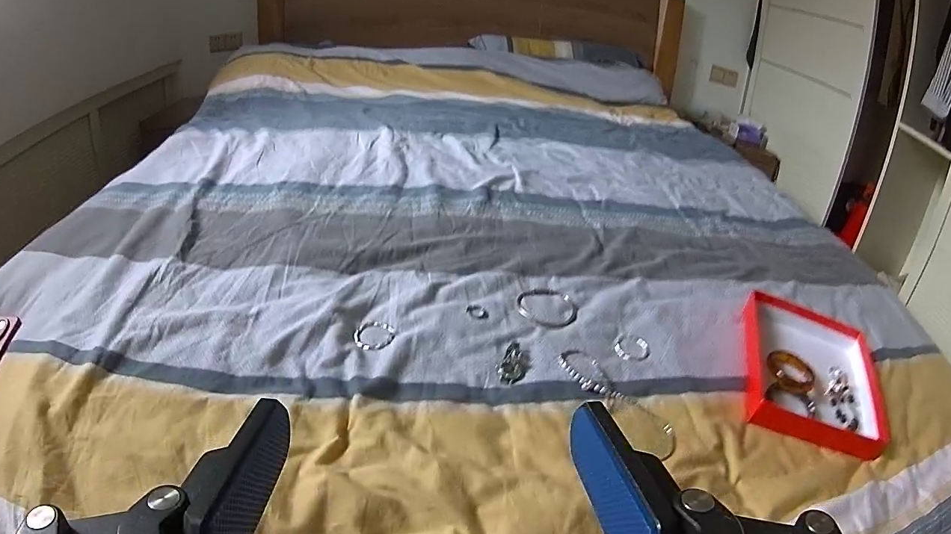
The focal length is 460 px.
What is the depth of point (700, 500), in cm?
7.4
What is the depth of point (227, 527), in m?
0.075
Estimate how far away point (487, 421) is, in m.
0.394
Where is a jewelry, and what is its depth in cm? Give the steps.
Position in the image: (534, 293)
Endpoints: (517, 299), (576, 317)
Span in the image = sqrt((576 - 517)^2 + (317 - 299)^2) = 62 px
True span ≈ 7.4 cm
Distance from the camera = focal length * true span / span in the image = 460 * 7.4 / 62 = 54.9 cm
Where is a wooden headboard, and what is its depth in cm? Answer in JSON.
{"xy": [347, 3], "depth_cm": 164.8}
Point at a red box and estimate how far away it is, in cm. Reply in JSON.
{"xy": [775, 323], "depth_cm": 50.8}
